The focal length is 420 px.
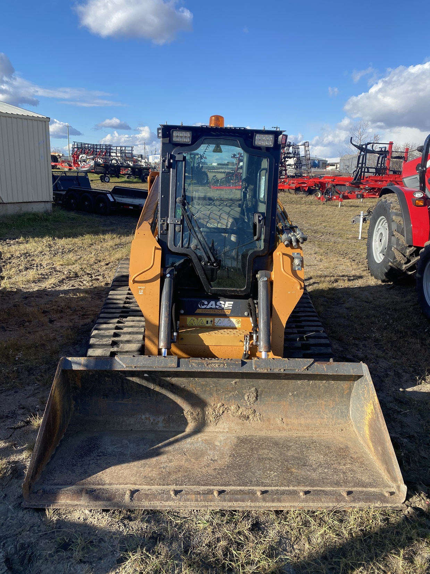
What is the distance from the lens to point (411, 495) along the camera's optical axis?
119 inches

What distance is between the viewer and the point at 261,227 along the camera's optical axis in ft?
13.7

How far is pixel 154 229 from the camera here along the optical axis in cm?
461

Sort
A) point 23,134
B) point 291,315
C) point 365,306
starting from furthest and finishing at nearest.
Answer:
point 23,134 > point 365,306 > point 291,315

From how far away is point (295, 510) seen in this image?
2.88 m

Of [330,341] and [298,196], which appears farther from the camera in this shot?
[298,196]

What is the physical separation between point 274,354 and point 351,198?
19.9m

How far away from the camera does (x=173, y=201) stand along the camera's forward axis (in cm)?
414

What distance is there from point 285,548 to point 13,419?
102 inches

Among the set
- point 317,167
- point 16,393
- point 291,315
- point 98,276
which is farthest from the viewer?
point 317,167

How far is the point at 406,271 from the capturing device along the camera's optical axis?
23.2 ft

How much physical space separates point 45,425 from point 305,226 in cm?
1369

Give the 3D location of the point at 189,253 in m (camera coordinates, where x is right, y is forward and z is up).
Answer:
(-0.25, 4.13, 0.33)

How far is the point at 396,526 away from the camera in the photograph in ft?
9.11

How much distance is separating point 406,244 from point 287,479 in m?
5.01

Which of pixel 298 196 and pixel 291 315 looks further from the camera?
pixel 298 196

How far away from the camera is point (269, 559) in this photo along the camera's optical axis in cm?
256

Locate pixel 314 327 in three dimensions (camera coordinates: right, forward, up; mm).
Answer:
(1145, 4871, -464)

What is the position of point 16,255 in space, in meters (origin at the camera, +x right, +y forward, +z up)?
(-4.46, 9.52, 0.71)

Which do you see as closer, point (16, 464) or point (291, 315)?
point (16, 464)

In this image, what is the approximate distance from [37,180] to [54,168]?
1899 cm

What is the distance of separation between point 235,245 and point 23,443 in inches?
101

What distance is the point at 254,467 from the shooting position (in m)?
3.09
